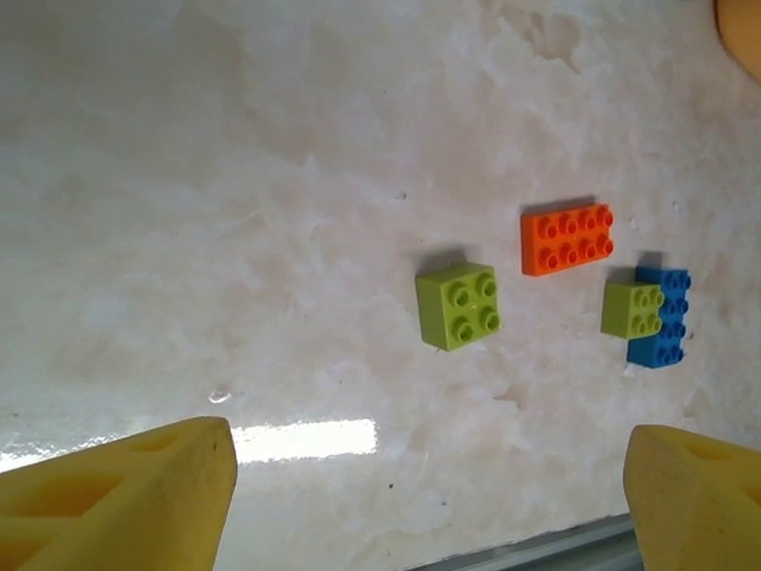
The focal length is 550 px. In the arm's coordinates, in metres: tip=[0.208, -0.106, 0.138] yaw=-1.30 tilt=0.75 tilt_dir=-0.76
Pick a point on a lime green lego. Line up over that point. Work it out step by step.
Lime green lego: at (459, 293)
Spot straight below the gripper: (209, 317)
Error right in the image ≈ 0.100 m
Error up in the image ≈ 0.001 m
Image right, in the arm's axes = (cos(yaw), sin(yaw)) = (cos(-1.30), sin(-1.30)) = (0.267, -0.964)
Image up, in the arm's axes = (-sin(yaw), cos(yaw)) = (0.964, 0.267)
Move = error right · image right + error up · image up = 0.100 · (0.267, -0.964) + 0.001 · (0.964, 0.267) = (0.028, -0.096) m
Goal = tip + move = (0.208, -0.106) + (0.028, -0.096) = (0.236, -0.202) m
Length of the move = √(0.028² + (-0.096)²) = 0.100 m
Already lined up (within 0.02 m)? 0.100 ≥ 0.02, so no
